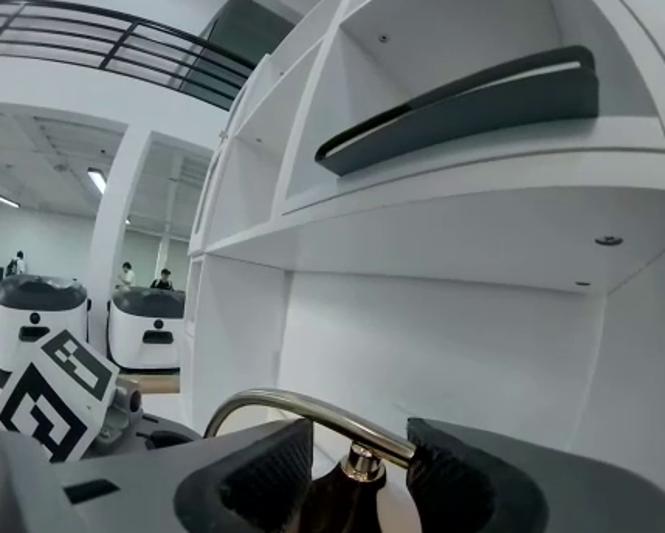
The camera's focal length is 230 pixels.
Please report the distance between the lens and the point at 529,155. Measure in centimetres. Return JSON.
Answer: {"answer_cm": 7.0}
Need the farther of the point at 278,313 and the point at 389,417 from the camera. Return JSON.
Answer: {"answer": "point at 278,313"}
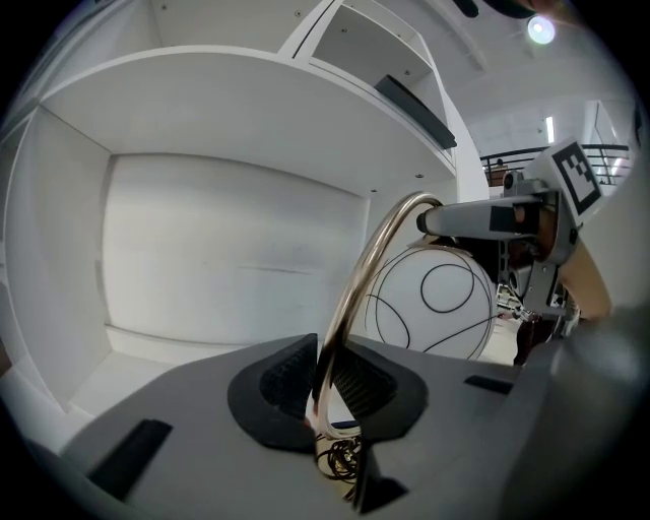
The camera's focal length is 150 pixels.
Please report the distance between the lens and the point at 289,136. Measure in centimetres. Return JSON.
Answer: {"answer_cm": 19.4}
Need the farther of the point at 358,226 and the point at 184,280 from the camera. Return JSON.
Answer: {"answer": "point at 358,226"}
